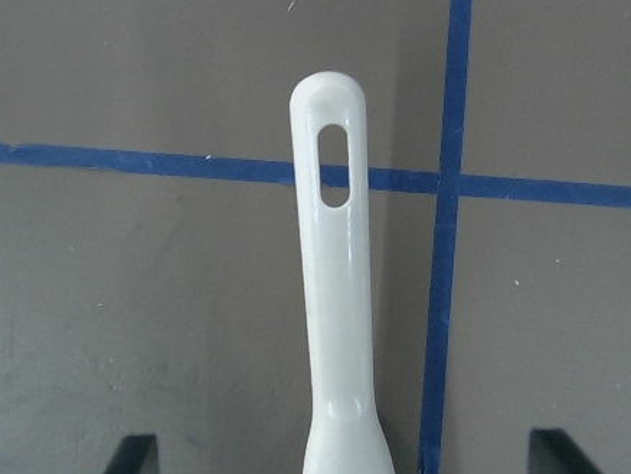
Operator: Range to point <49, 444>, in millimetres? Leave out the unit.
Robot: 301
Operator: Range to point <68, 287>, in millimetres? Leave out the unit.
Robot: 297
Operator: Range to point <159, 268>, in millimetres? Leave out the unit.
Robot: 298
